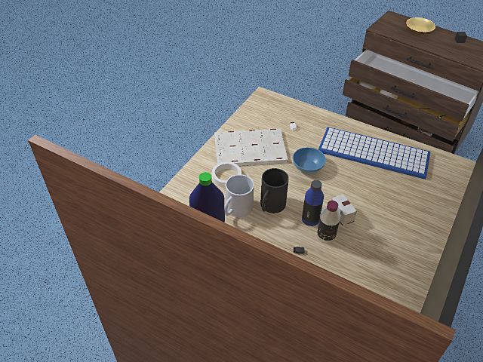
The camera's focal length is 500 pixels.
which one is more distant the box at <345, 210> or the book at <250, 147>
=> The book.
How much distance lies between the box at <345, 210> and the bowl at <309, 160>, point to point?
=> 0.27m.
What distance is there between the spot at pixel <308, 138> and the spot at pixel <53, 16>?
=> 2.86m.
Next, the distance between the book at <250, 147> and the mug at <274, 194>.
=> 0.29m.
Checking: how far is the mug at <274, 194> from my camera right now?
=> 1.46m.
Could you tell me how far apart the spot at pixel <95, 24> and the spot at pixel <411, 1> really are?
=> 2.48m.
